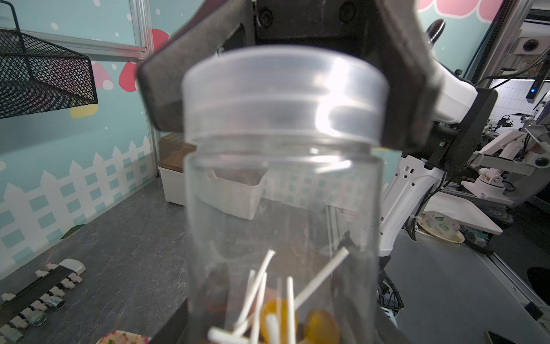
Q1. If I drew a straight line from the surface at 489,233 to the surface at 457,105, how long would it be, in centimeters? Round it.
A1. 80 centimeters

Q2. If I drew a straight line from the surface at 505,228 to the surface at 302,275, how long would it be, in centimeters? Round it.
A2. 128 centimeters

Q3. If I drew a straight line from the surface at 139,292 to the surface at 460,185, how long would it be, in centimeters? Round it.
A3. 153 centimeters

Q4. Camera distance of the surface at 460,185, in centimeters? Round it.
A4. 111 centimeters

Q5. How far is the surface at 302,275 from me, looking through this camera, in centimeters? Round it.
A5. 5 centimeters

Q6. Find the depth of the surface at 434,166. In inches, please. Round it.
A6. 13 inches

